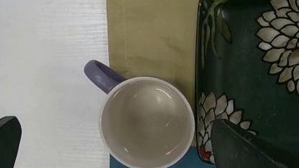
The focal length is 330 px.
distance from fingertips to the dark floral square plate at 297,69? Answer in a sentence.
The fingertips are 0.272 metres from the dark floral square plate at 297,69.
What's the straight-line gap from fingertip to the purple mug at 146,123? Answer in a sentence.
It measures 0.228 metres.
